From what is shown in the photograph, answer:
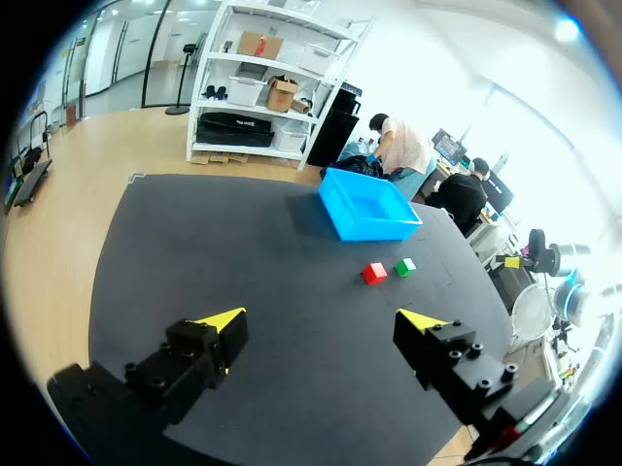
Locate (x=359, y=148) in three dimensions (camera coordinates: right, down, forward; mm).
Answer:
(426, -984, 2071)

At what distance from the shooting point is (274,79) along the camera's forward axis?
121.7cm

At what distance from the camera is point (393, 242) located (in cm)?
49.2

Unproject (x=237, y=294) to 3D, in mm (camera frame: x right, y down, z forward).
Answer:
(-115, 79, 260)

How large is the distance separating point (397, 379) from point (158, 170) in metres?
1.863

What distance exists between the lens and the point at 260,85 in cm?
114.1

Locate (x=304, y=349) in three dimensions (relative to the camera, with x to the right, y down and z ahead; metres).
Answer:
(-0.021, 0.150, 0.246)

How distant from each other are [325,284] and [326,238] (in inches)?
4.22

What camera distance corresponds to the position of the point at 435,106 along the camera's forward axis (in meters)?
2.143

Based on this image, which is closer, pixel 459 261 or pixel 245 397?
pixel 245 397

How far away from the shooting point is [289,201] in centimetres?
43.7

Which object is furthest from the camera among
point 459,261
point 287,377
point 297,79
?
point 297,79

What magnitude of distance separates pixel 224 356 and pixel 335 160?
2290 millimetres

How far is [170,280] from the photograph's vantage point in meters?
0.224

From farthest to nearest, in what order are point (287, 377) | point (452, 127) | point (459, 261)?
1. point (452, 127)
2. point (459, 261)
3. point (287, 377)

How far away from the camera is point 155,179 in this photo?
314 millimetres

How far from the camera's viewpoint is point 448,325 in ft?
0.225

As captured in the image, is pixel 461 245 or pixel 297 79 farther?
pixel 297 79

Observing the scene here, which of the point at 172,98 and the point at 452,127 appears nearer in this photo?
the point at 172,98

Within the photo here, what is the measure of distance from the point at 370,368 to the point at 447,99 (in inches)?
133.84

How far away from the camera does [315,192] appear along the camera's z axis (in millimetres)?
498

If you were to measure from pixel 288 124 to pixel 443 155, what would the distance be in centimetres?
213.4

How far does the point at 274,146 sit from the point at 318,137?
454mm
